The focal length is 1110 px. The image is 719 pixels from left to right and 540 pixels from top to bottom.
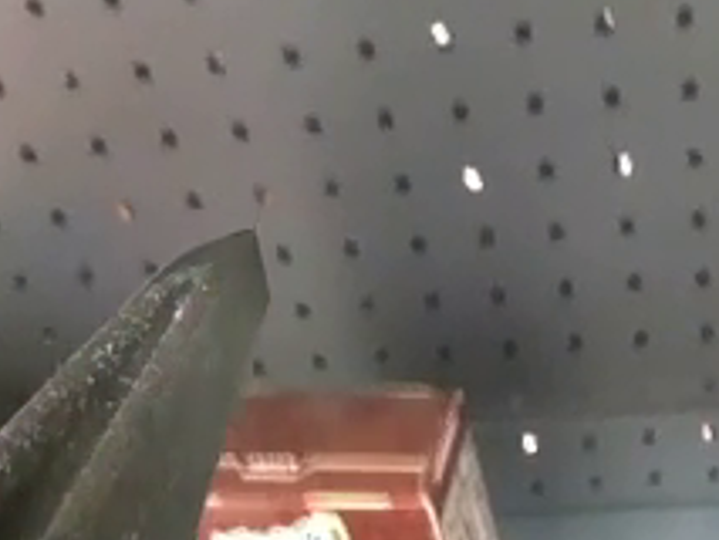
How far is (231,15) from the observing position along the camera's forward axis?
1.189 ft

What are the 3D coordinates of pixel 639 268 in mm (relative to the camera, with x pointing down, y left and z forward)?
(-1, -102, 392)

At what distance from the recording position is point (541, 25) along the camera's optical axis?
1.136 ft

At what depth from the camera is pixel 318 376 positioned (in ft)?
1.467

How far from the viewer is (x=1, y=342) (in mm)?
458

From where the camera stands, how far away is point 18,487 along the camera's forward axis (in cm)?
8.9

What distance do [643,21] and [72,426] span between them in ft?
0.932

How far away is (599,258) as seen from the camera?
0.392 meters

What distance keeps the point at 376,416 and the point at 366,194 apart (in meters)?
0.107

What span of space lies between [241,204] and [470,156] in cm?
8.2

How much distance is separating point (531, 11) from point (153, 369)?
0.880 feet

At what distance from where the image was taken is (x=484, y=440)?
454 millimetres

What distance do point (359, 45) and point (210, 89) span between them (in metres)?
0.051

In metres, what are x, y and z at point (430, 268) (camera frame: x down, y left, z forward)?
(-0.001, -0.027, 0.407)

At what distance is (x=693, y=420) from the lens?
429mm

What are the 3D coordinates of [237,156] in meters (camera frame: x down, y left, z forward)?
(-0.038, 0.038, 0.391)

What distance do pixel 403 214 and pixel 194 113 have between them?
7.6 centimetres

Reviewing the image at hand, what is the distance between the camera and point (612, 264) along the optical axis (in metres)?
0.394
